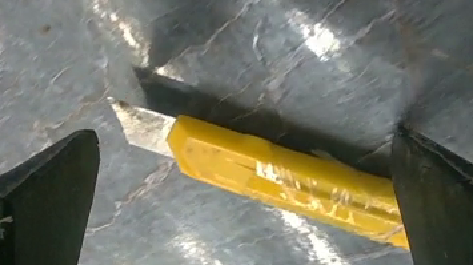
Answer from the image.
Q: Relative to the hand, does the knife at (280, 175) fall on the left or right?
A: right
